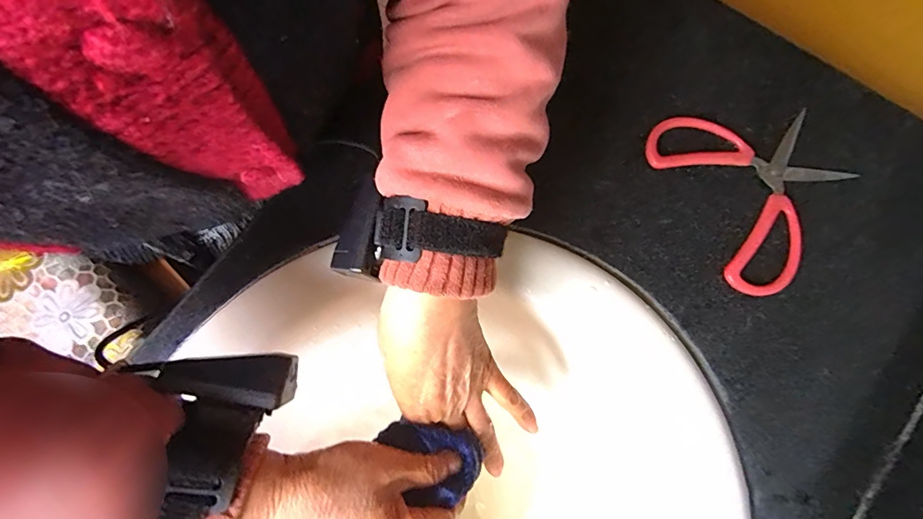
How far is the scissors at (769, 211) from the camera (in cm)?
36.3
